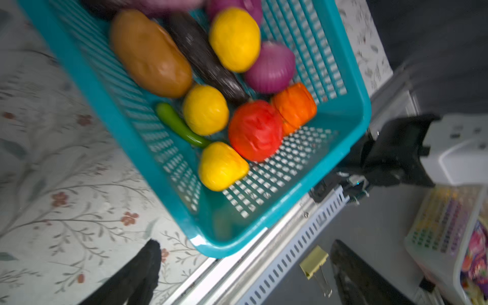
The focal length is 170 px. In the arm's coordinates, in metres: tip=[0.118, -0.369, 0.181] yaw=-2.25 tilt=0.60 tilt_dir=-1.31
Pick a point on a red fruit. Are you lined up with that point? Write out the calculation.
Red fruit: at (256, 122)
Where the gripper would land if lowered straight down: (205, 199)
Error right in the picture ~ 0.054 m
Error up in the picture ~ 0.084 m
Picture right, in the arm's axes = (cos(yaw), sin(yaw)) = (cos(-2.25), sin(-2.25)) = (-0.628, -0.778)
Picture up, in the arm's axes = (-sin(yaw), cos(yaw)) = (0.778, -0.628)
Move = error right * picture right + error up * picture up = 0.054 * (-0.628, -0.778) + 0.084 * (0.778, -0.628) = (0.031, -0.095) m
New position = tip + move = (0.118, -0.369) + (0.031, -0.095) = (0.149, -0.464) m
Length of the move = sqrt(0.031**2 + (-0.095)**2) = 0.100 m
Lined up (within 0.02 m)? 0.100 >= 0.02, so no
